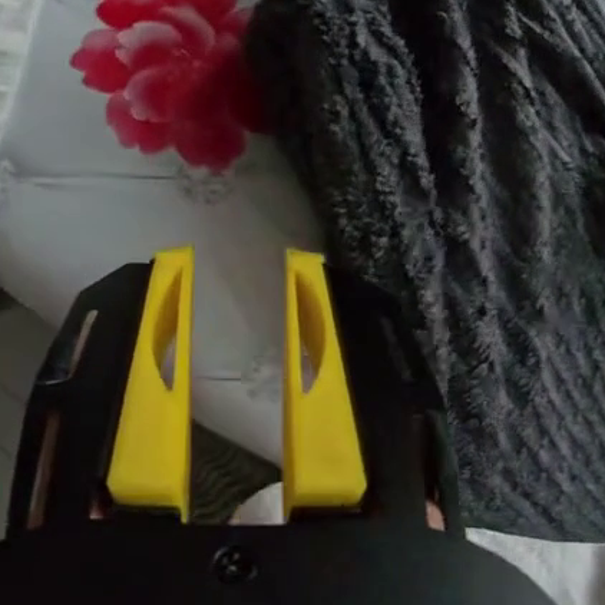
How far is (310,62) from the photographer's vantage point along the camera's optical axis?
0.15 m

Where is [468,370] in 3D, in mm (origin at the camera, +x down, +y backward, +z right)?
(42, -232, 99)

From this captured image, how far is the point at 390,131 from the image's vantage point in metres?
0.17

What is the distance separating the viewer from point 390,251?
181 mm

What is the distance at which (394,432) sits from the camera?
0.08 m

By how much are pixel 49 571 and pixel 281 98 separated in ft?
0.62

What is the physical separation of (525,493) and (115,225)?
35.7cm

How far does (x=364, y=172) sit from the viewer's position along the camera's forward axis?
0.556 ft

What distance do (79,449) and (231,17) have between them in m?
0.22

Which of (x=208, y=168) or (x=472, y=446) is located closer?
(x=208, y=168)

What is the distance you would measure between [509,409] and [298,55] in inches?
10.26

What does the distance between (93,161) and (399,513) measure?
179 mm

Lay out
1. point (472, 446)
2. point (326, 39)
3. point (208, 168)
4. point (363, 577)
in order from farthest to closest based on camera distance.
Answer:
1. point (472, 446)
2. point (208, 168)
3. point (326, 39)
4. point (363, 577)

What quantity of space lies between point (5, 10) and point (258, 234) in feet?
0.58

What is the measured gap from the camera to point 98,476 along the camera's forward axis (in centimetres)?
6.1

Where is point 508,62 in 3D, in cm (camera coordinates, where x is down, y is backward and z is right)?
(-15.2, -22.0, 14.2)

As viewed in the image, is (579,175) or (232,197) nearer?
(232,197)

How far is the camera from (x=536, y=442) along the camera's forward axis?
28.9 cm

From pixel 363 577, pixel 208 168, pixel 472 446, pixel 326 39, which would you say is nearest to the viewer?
pixel 363 577

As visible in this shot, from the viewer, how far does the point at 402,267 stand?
0.18 m

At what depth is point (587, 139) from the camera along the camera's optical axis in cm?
28.4

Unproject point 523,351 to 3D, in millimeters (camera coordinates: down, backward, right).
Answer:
(37, -264, 157)

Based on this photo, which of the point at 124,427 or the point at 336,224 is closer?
the point at 124,427
